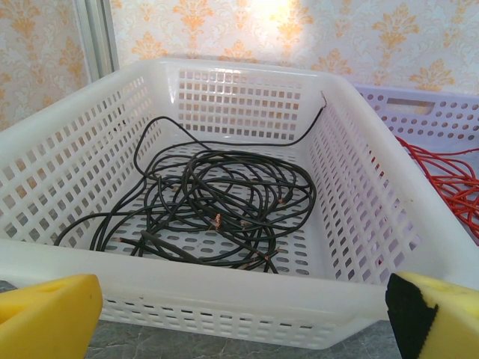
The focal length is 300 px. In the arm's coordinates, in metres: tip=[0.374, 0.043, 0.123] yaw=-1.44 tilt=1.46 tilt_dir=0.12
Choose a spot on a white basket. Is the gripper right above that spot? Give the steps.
White basket: pixel (379, 222)
Where the gripper would land: (237, 305)
Gap right in the picture ~ 0.091 m
Gap up in the picture ~ 0.083 m
Picture right, in the arm's axes = (cos(yaw), sin(yaw)) = (cos(-1.44), sin(-1.44)) = (0.130, -0.991)
Picture up, in the arm's axes = (-sin(yaw), cos(yaw)) = (0.991, 0.130)
Move = gap right * picture right + gap up * picture up = 0.091 * (0.130, -0.991) + 0.083 * (0.991, 0.130) = (0.094, -0.079) m
New position = tip + move = (0.374, 0.043) + (0.094, -0.079) = (0.468, -0.036) m
Length of the move = sqrt(0.094**2 + (-0.079)**2) = 0.123 m
Lined up (within 0.02 m)? 0.123 >= 0.02, so no
